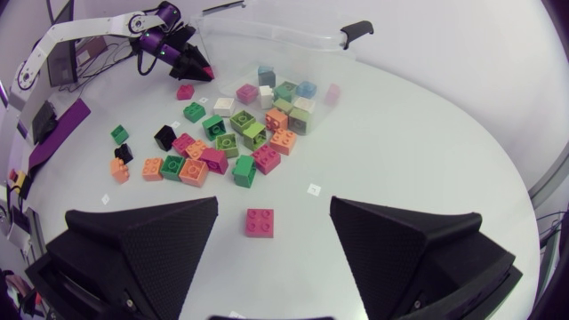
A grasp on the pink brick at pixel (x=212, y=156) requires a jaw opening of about 4.0 cm.
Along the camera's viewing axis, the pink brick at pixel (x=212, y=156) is 26.8 cm out.
